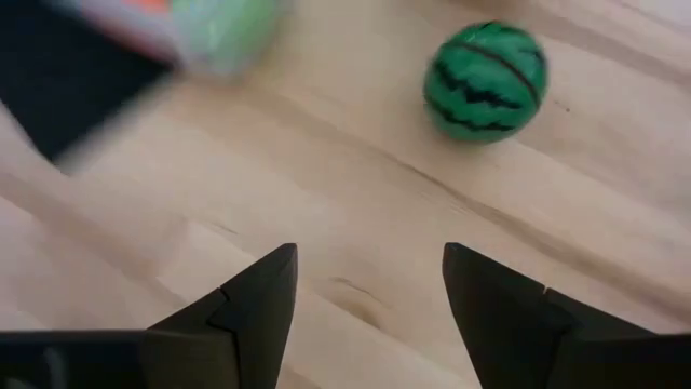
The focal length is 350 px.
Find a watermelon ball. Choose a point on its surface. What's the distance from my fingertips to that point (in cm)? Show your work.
Where the fingertips would meet: at (377, 256), depth ≈ 10.9 cm
Watermelon ball: at (485, 81), depth ≈ 15.4 cm
Ahead = object depth - fingertip depth = 15.4 - 10.9 = 4.5 cm
Right of the fingertips ≈ 5.2 cm
Down from the fingertips ≈ -7.0 cm
Straight-line distance = √(ahead² + right² + down²) = √(4.5² + 5.2² + (-7.0)²) = 9.8 cm
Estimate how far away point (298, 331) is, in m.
0.190
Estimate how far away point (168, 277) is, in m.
0.197
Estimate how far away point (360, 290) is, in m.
0.194
